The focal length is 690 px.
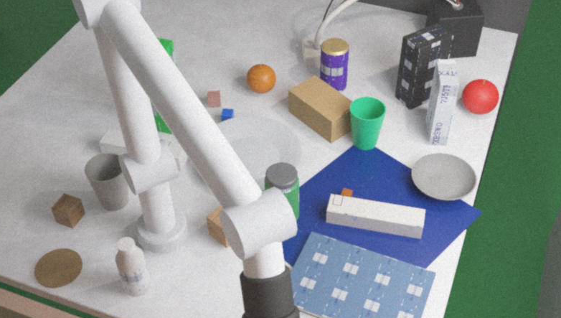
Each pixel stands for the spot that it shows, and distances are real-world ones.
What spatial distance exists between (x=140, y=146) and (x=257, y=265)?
35.0 centimetres

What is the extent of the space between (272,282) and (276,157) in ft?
1.963

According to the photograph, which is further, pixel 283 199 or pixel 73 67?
pixel 73 67

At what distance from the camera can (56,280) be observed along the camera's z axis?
129.2cm

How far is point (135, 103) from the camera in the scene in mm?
1117

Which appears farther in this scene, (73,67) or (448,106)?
(73,67)

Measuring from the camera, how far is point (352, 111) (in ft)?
4.912

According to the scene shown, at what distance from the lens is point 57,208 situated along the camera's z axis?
1.360 m

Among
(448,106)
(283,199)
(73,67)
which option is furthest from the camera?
(73,67)

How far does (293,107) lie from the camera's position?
1596 millimetres

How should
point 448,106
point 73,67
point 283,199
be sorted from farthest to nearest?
1. point 73,67
2. point 448,106
3. point 283,199

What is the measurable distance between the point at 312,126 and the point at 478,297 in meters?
0.940

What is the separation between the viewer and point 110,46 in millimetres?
1047

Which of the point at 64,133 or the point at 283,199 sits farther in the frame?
the point at 64,133

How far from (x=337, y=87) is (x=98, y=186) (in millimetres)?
618

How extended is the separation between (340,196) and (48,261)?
1.902 ft

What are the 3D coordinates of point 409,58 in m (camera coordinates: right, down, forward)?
(0.287, -0.224, 1.541)

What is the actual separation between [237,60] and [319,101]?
32.1 centimetres

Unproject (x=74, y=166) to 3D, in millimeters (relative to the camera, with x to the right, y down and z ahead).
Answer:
(-449, 17, 1506)

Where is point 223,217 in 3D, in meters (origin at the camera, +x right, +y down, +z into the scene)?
(-0.078, 0.079, 0.945)

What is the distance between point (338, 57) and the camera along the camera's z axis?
1.587 metres

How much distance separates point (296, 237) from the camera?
135.6 cm

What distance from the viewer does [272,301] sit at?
3.092 feet
